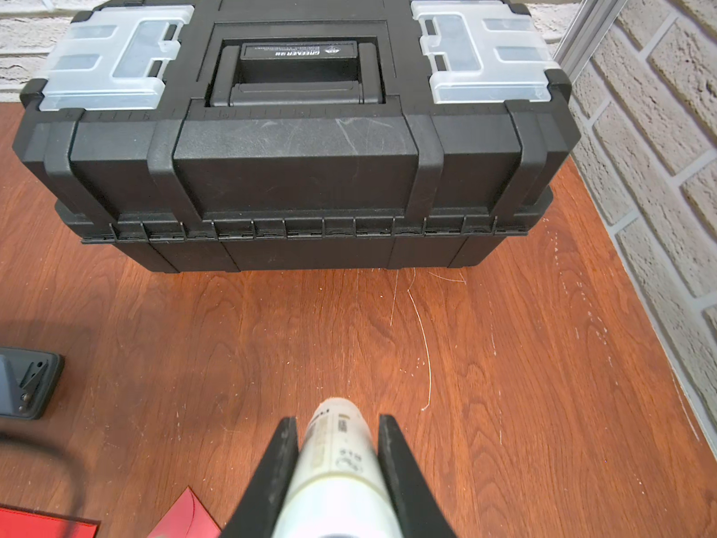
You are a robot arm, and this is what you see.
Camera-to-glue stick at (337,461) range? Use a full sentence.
The glue stick at (337,461) is at a depth of 0.063 metres.
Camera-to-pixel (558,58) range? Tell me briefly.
Pixel (558,58) is at a depth of 0.464 metres.
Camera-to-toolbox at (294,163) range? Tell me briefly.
The toolbox at (294,163) is at a depth of 0.202 metres.
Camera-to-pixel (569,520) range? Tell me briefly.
Pixel (569,520) is at a depth of 0.262 metres.
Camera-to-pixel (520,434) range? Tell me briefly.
Pixel (520,434) is at a depth of 0.287 metres.
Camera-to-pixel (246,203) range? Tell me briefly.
Pixel (246,203) is at a depth of 0.232 metres.
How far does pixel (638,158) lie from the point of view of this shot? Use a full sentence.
In this image, the depth of pixel (638,158) is roughly 0.388 metres.
